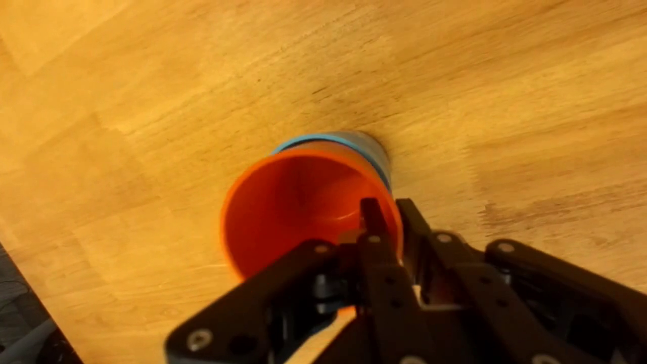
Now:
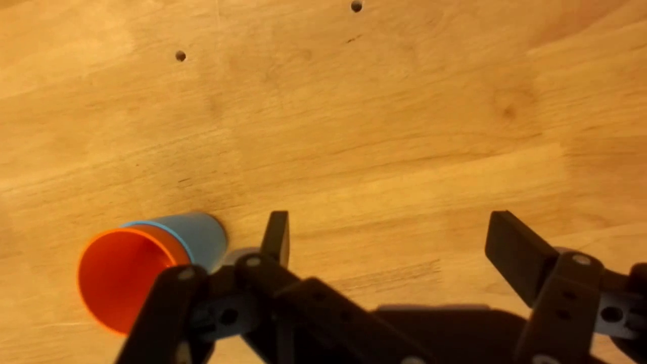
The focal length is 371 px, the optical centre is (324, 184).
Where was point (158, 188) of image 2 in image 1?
[289, 106]
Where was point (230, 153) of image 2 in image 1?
[378, 42]
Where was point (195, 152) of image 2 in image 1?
[329, 50]
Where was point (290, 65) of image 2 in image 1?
out of view
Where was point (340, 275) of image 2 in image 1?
[552, 192]
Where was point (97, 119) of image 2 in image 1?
[202, 29]
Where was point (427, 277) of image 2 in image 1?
out of view
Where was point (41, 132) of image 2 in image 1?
[146, 59]
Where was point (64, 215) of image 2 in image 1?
[191, 152]
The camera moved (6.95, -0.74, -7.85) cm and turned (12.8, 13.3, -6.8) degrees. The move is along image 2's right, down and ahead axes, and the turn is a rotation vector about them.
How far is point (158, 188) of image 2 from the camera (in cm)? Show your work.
In image 1: (289, 106)
Lens distortion: small
Without the rotation = (289, 106) rotated by (-12.8, -13.3, 6.8) degrees = (205, 180)
Disparity in x = 205 - 158 = 47 px
Pixels from centre = 205 - 324 = -119 px
Depth = (focal length × move right - pixels from centre × move ahead) / disparity = (371 × 6.95 - (-119) × (-7.85)) / 47 = (2578.45 - 934.15) / 47 = 1644.3 / 47 = 35.0 cm
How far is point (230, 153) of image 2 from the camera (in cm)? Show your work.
In image 1: (378, 42)
Lens distortion: small
Without the rotation = (378, 42) rotated by (-12.8, -13.3, 6.8) degrees = (301, 134)
Disparity in x = 301 - 230 = 71 px
Pixels from centre = 301 - 324 = -23 px
Depth = (focal length × move right - pixels from centre × move ahead) / disparity = (371 × 6.95 - (-23) × (-7.85)) / 71 = (2578.45 - 180.55) / 71 = 2397.9 / 71 = 33.8 cm
